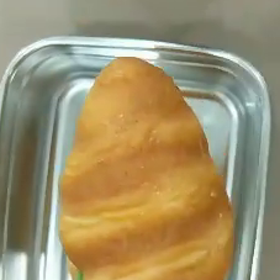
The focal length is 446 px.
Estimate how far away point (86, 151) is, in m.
0.118
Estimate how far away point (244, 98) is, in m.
0.224
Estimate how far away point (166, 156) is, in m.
0.114
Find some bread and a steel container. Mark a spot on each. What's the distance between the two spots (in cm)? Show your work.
Bread: pixel (141, 211), depth ≈ 11.3 cm
Steel container: pixel (12, 211), depth ≈ 22.1 cm
Offset in the image plane ≈ 7.5 cm
Depth offset = 22.1 - 11.3 = 10.8 cm
Straight-line distance = √(offset in the image plane² + depth offset²) = √(7.5² + 10.8²) = 13.1 cm
